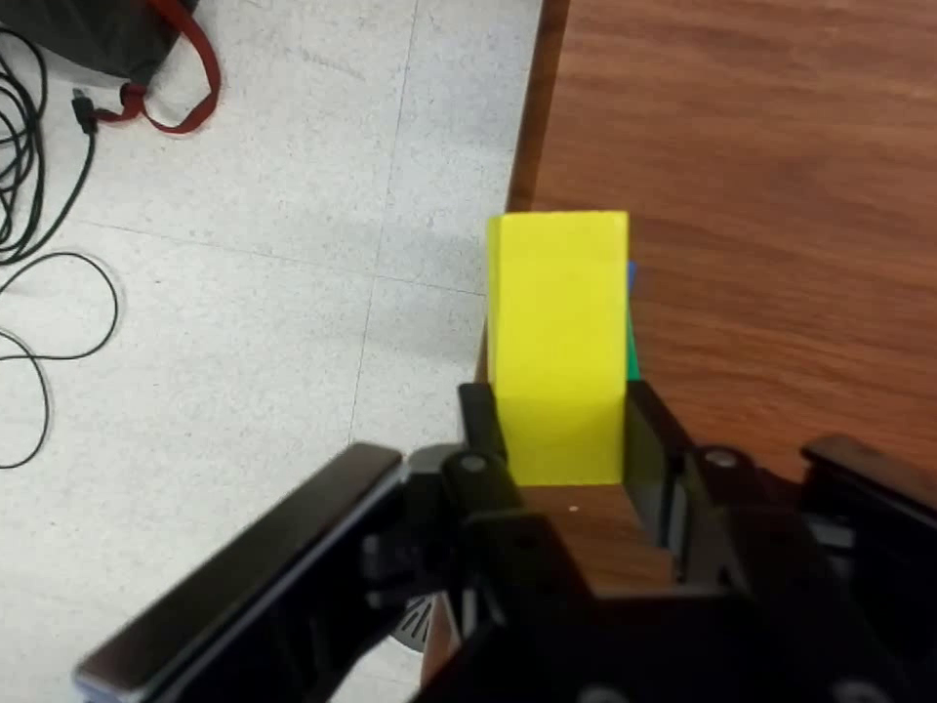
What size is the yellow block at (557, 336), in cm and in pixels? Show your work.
Actual size ≈ 6.0 cm
Endpoints: (557, 213), (557, 484)
Size in the image = 484 - 213 = 271 px
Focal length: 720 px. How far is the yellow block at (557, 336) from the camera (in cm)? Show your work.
Depth = focal length * actual size / size in the image = 720 * 6.0 / 271 = 15.9 cm
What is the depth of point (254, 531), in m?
0.106
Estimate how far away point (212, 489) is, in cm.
109.8
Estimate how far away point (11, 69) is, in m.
1.021
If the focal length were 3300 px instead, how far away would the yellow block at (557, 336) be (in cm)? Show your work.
Depth = focal length * actual size / size in the image = 3300 * 6.0 / 271 = 73.1 cm
